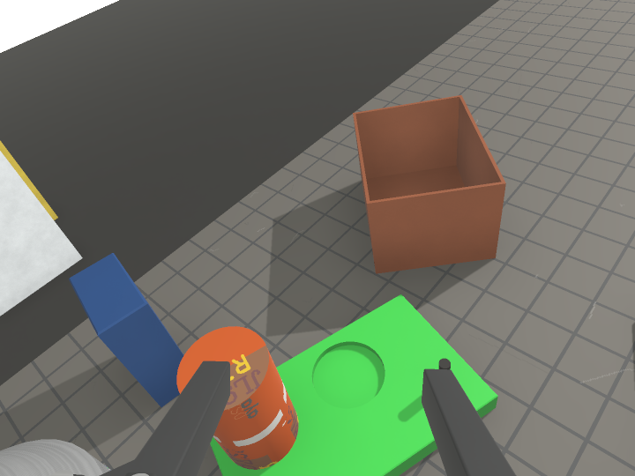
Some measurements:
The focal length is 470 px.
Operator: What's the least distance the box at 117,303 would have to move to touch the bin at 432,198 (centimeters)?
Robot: 12
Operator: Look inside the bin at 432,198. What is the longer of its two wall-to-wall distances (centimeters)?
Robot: 9
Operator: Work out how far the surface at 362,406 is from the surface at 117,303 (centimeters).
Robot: 13
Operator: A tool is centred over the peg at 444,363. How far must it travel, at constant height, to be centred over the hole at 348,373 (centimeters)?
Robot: 5
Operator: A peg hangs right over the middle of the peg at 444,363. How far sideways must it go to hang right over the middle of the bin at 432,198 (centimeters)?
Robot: 14
